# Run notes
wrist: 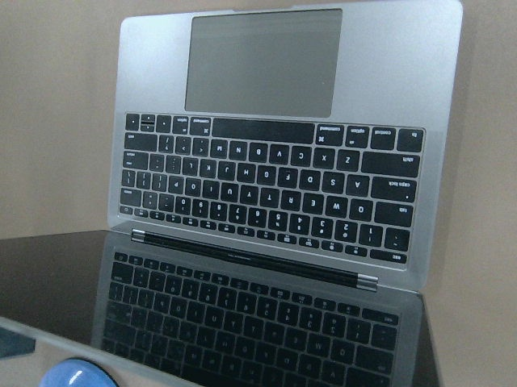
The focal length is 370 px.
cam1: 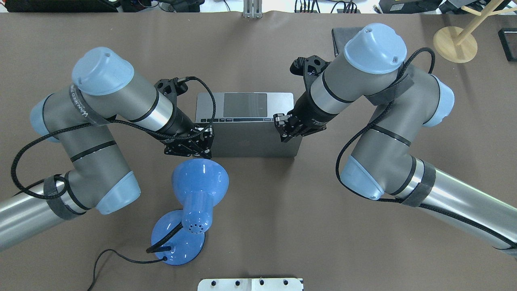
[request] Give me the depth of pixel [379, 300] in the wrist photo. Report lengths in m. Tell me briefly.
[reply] Depth: 0.266 metres.
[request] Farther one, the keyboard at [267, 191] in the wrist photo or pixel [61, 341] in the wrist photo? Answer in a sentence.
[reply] The keyboard at [267, 191] in the wrist photo, it's more distant.
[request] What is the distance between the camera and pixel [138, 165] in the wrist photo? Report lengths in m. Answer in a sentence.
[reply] That's 0.368 metres.
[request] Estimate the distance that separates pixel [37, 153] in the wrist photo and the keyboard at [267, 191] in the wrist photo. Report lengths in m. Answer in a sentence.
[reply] It comes to 0.291 metres.
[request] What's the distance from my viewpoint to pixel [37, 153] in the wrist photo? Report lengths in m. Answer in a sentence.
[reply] The camera is 0.433 metres from pixel [37, 153] in the wrist photo.
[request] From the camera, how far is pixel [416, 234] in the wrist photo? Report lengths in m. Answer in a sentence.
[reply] It's about 0.275 metres away.
